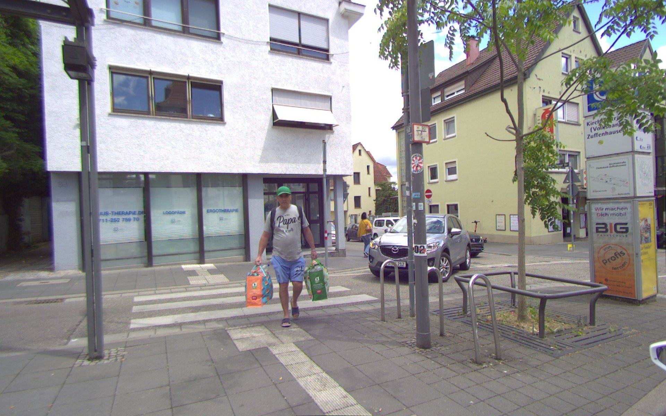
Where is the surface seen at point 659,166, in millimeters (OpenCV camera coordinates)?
(24649, -3240, 26010)

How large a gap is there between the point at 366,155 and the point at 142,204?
3683 cm

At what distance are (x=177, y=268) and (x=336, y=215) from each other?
19.0 feet

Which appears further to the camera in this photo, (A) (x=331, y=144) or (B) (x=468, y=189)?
(B) (x=468, y=189)

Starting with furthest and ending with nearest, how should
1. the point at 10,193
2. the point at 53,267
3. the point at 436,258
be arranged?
the point at 10,193 > the point at 53,267 > the point at 436,258

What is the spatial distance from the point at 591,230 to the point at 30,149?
15.2 meters

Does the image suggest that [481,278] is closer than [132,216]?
Yes

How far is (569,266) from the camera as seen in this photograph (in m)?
10.2

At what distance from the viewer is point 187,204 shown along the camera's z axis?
34.1 feet

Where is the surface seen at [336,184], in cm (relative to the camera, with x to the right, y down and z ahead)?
(2, -94, 1273)

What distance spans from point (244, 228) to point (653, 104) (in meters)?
9.92

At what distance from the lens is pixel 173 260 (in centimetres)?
1002

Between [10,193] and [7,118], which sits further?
[10,193]

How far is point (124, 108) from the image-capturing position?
923 centimetres

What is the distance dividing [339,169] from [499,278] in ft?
21.3

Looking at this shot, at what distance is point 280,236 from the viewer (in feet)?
15.1

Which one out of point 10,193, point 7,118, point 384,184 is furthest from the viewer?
point 384,184

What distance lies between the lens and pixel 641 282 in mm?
6056

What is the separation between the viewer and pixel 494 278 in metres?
7.98

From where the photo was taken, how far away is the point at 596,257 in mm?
6410

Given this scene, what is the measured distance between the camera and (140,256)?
9828 millimetres

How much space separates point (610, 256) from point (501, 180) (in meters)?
14.4

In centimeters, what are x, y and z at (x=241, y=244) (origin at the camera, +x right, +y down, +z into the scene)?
(-308, 109, 1125)
